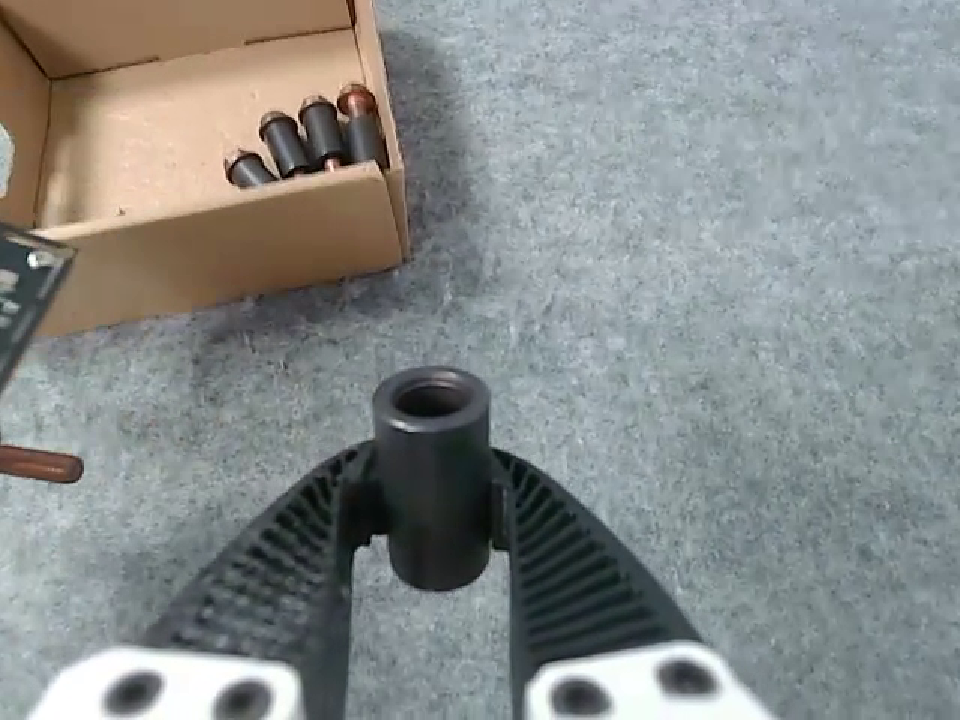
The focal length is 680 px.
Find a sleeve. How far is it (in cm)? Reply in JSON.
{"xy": [432, 480], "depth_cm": 11.4}
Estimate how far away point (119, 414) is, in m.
0.29
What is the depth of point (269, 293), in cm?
31.3
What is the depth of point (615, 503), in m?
0.26
